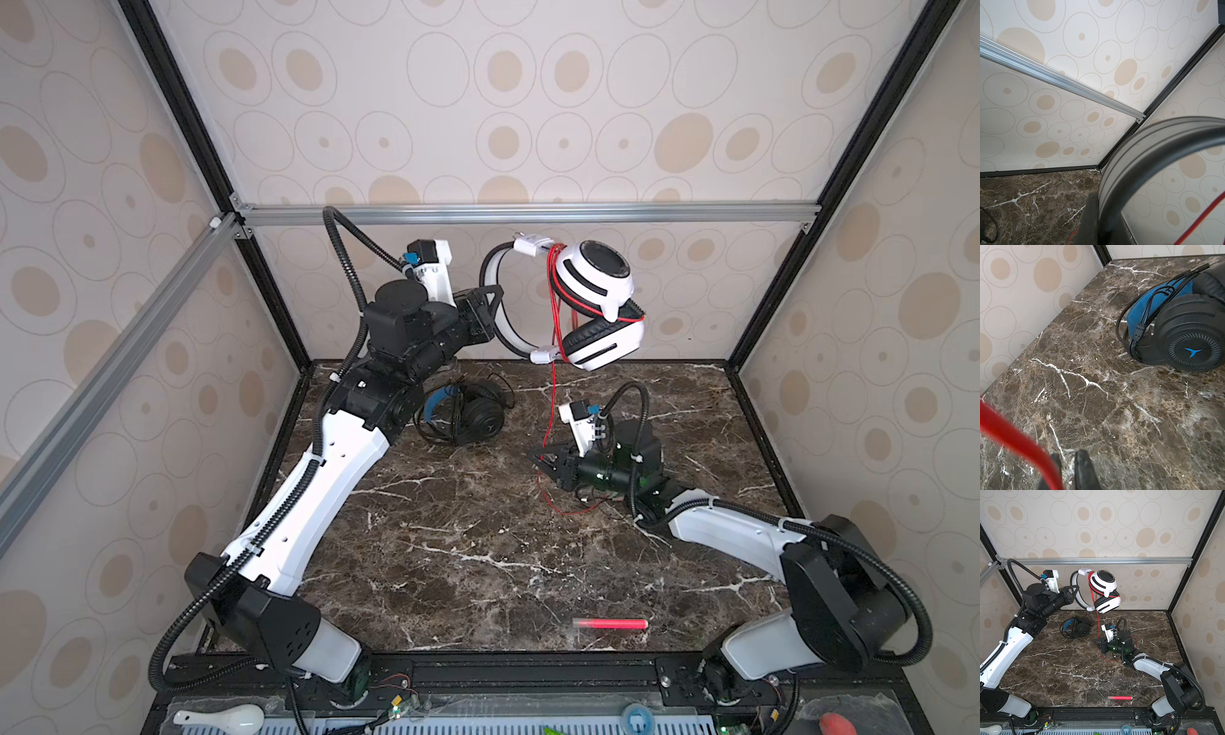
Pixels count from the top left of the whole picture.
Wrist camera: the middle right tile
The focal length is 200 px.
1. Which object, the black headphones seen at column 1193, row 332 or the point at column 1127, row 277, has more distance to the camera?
The point at column 1127, row 277
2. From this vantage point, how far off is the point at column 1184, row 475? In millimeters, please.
259 mm
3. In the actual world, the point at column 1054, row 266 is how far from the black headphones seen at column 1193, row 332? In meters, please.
0.55 m
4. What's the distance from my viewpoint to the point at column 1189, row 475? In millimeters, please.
257 mm
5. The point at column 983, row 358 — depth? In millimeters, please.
608 mm
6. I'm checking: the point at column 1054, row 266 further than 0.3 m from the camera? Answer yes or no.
Yes
